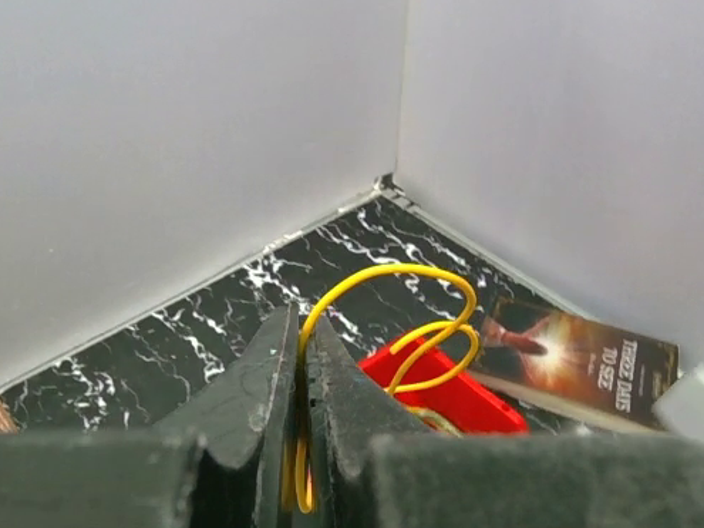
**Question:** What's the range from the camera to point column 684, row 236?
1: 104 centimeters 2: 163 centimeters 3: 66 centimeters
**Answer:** 3

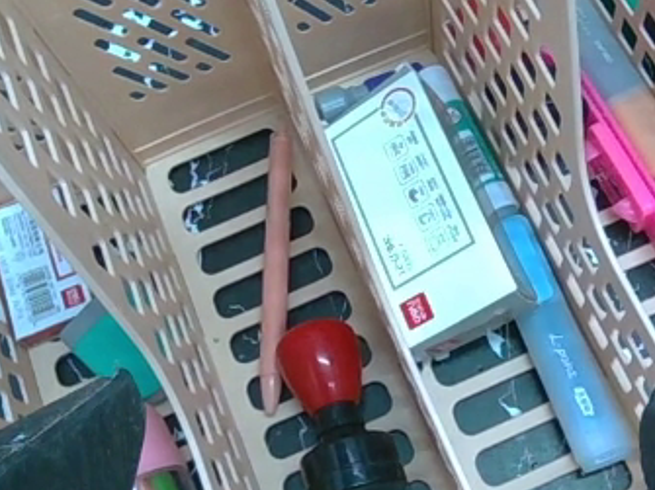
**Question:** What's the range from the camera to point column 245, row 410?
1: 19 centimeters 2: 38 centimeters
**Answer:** 2

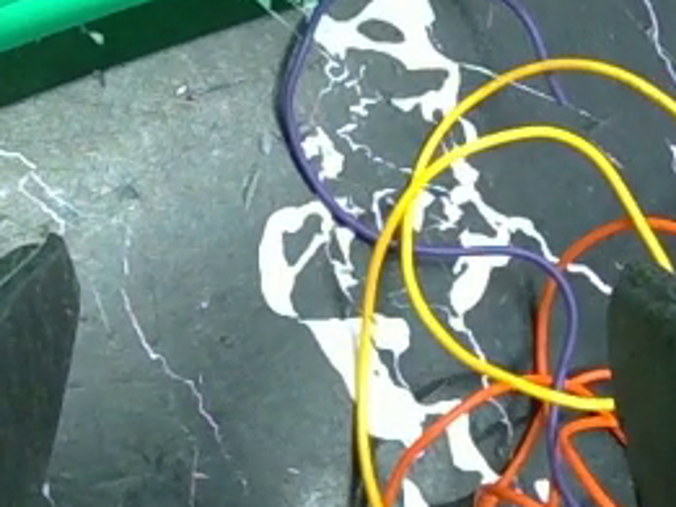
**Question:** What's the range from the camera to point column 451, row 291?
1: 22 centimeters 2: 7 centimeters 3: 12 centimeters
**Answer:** 1

